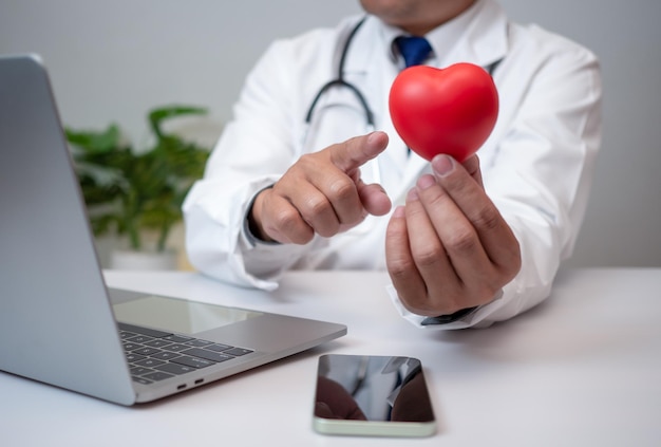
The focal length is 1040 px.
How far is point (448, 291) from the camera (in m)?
0.785
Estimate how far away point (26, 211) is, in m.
0.628
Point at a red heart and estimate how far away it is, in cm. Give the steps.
Position in the image: (444, 109)
Endpoints: (390, 108), (497, 110)
Apparent span = sqrt((497 - 390)^2 + (110 - 108)^2) = 107 px
True span ≈ 7.8 cm
Depth = focal length * true span / apparent span = 1040 * 7.8 / 107 = 75.8 cm
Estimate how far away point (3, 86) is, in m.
0.599
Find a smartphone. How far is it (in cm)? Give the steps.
Position in the image: (372, 396)
Endpoints: (316, 389), (431, 404)
Apparent span = sqrt((431 - 316)^2 + (404 - 389)^2) = 116 px
True span ≈ 7.5 cm
Depth = focal length * true span / apparent span = 1040 * 7.5 / 116 = 67.2 cm
